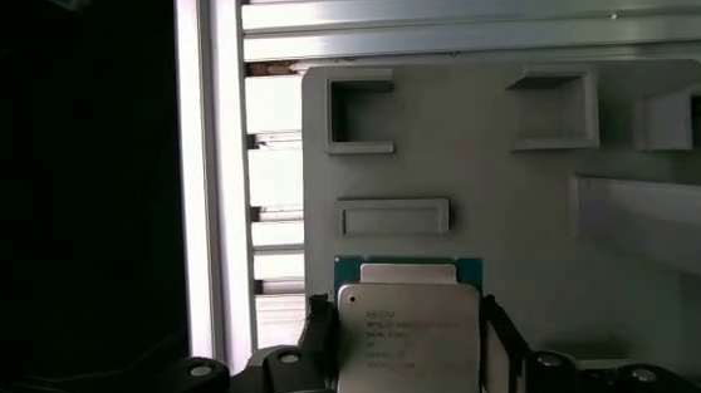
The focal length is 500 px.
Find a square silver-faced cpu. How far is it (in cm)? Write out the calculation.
Location: (408, 318)
Edges: (341, 345), (479, 345)
Size in the image = 479 - 341 = 138 px
True size ≈ 4.1 cm
Depth = focal length · true size / size in the image = 500 · 4.1 / 138 = 14.9 cm
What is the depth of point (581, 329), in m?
0.260
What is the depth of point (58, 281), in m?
1.101
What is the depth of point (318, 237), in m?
0.263
